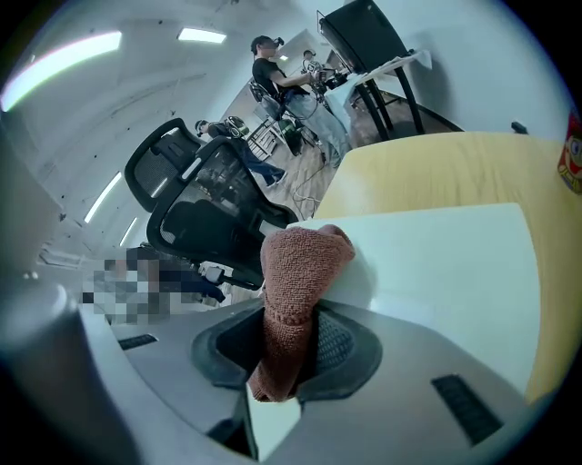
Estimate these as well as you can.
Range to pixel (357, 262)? I'd estimate 0.099 m.
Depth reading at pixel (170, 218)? Close to 0.352 m.
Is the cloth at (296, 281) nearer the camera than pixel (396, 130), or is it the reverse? Should be the cloth at (296, 281).
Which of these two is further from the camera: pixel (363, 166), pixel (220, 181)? I think pixel (220, 181).
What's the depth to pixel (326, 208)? 0.246 m from the camera.
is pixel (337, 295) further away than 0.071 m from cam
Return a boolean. true
